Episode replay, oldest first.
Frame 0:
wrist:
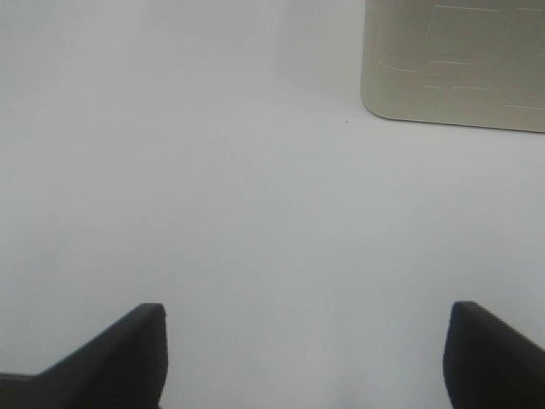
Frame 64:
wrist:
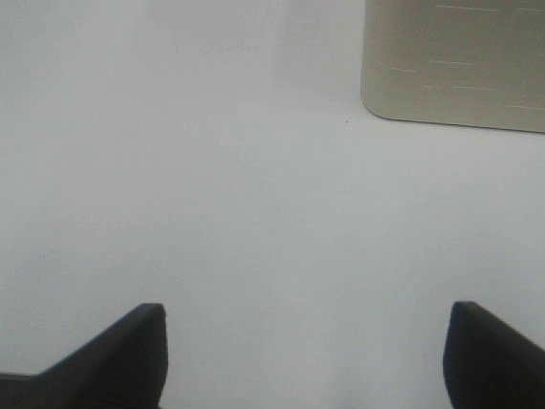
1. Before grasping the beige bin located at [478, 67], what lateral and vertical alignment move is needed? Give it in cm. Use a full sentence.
Centering the claw on the beige bin located at [478, 67] means moving it 14.6 cm to the right and 4.3 cm up.
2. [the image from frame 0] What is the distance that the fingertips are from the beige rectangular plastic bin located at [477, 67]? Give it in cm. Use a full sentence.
From the fingertips, the distance to the beige rectangular plastic bin located at [477, 67] comes to 33.9 cm.
